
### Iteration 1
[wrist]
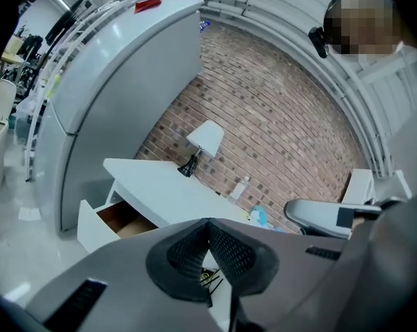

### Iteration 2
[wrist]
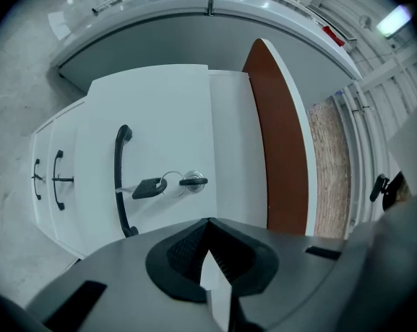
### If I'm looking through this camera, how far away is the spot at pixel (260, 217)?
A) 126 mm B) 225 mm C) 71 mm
A


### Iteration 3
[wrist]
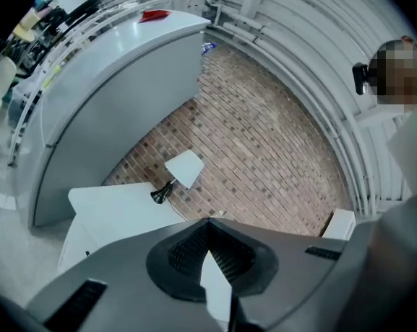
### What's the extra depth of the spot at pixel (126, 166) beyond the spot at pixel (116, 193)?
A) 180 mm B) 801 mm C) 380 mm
C

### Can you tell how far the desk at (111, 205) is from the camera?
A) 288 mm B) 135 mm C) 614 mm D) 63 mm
A

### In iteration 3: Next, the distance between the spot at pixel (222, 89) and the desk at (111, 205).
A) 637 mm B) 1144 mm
B

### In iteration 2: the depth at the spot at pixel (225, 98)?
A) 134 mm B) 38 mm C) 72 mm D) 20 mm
A

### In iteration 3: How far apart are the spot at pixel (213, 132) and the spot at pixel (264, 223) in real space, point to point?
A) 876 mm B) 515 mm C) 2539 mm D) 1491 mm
A

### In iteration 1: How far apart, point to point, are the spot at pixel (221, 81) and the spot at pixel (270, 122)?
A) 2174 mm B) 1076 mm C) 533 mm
C

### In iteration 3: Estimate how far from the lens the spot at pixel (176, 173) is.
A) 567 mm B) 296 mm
A

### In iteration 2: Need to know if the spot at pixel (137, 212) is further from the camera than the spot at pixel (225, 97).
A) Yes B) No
B

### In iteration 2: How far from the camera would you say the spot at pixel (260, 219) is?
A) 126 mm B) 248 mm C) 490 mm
A

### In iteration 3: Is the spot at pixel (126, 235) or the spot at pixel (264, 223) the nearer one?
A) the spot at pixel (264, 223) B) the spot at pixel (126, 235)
B

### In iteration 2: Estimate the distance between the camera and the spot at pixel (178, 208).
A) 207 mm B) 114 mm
B

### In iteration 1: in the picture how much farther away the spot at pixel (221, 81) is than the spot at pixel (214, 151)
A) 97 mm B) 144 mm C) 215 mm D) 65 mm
B

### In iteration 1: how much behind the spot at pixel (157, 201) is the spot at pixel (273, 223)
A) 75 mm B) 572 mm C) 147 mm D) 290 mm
B

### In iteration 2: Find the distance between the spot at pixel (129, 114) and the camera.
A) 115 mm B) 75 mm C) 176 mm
A

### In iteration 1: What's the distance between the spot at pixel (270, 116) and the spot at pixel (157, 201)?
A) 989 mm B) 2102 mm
A

